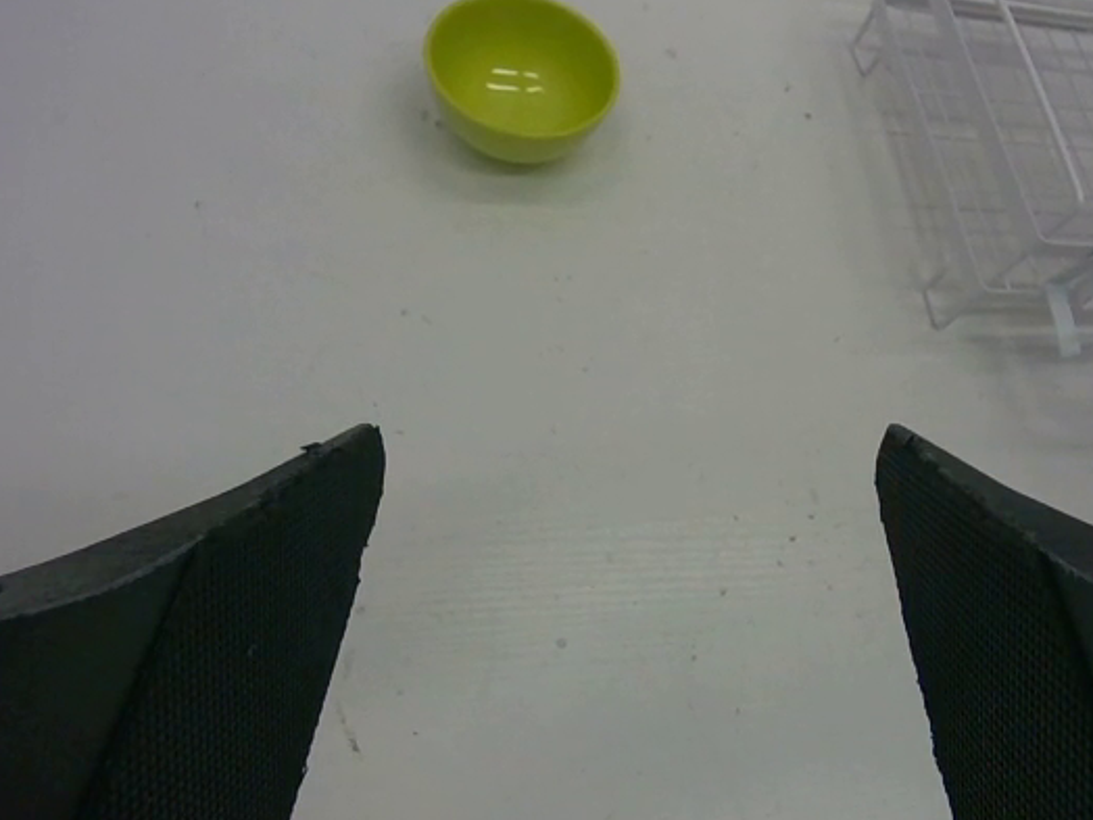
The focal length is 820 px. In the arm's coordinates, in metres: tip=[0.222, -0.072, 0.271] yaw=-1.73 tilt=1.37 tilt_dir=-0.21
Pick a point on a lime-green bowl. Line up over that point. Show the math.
Lime-green bowl: pixel (524, 74)
Spot straight below the gripper: (492, 682)
Gap right in the picture ≈ -0.018 m (as if seen from straight overhead; perspective puts the point's pixel right of the landing spot)
Gap up in the picture ≈ 0.346 m
Picture right, in the arm's axes = (cos(yaw), sin(yaw)) = (cos(-1.73), sin(-1.73)) = (-0.159, -0.987)
Picture up, in the arm's axes = (-sin(yaw), cos(yaw)) = (0.987, -0.159)
Move = gap right × picture right + gap up × picture up = -0.018 × (-0.159, -0.987) + 0.346 × (0.987, -0.159) = (0.344, -0.037) m
Target = tip + move = (0.222, -0.072) + (0.344, -0.037) = (0.566, -0.109) m
Distance to move = √(0.344² + (-0.037)²) = 0.346 m
Lined up before the move (within 0.02 m)? 0.346 ≥ 0.02, so no
